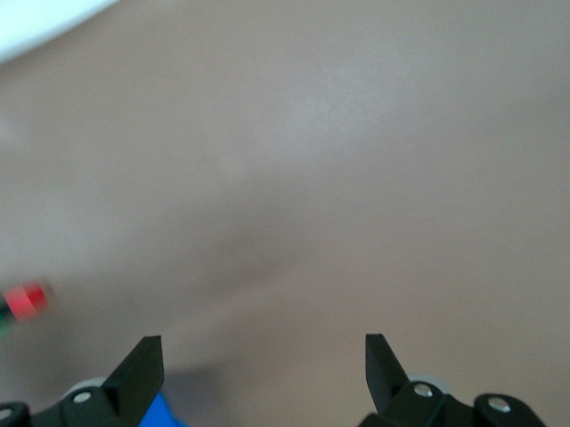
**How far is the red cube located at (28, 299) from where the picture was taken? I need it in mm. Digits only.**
570

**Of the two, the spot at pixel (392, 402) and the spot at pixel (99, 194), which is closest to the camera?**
spot at pixel (392, 402)

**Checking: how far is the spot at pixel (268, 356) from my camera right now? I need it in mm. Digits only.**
635

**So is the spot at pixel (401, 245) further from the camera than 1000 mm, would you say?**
No.

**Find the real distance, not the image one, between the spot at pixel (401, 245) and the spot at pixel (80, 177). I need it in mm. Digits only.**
556

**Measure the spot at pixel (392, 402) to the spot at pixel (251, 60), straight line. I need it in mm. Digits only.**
537

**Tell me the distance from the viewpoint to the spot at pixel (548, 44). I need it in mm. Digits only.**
537

